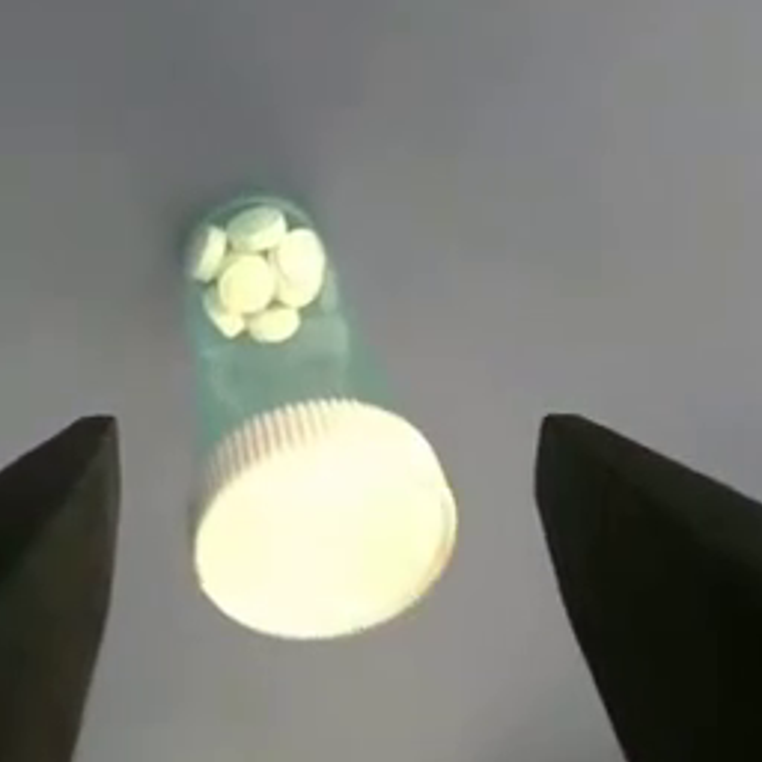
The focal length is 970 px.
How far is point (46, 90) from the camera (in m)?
0.133
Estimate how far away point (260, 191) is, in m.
0.143
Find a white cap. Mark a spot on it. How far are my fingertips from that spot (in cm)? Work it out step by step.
Where the fingertips would meet: at (355, 468), depth ~ 10.9 cm
White cap: at (322, 522), depth ~ 9.5 cm
Ahead = object depth - fingertip depth = 9.5 - 10.9 = -1.4 cm
Right of the fingertips ~ -0.5 cm
Down from the fingertips ~ 0.3 cm
Straight-line distance = sqrt(ahead**2 + right**2 + down**2) = sqrt((-1.4)**2 + (-0.5)**2 + 0.3**2) = 1.5 cm
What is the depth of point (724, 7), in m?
0.136
